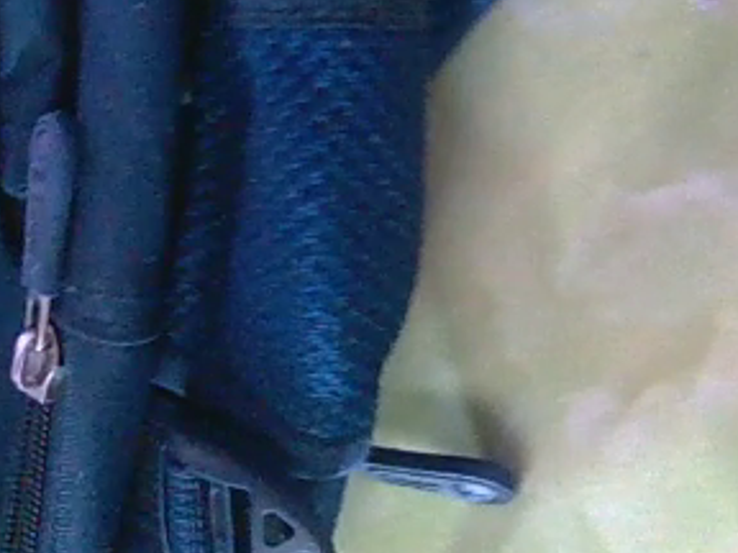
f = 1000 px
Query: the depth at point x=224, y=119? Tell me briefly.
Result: Point x=224, y=119 is at a depth of 144 millimeters.
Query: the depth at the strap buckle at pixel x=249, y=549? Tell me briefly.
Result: The strap buckle at pixel x=249, y=549 is at a depth of 157 millimeters.
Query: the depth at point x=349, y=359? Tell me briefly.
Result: Point x=349, y=359 is at a depth of 139 millimeters.
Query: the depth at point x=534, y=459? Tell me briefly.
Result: Point x=534, y=459 is at a depth of 177 millimeters.
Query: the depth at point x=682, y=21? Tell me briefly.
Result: Point x=682, y=21 is at a depth of 149 millimeters.
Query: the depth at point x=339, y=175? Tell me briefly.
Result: Point x=339, y=175 is at a depth of 132 millimeters.
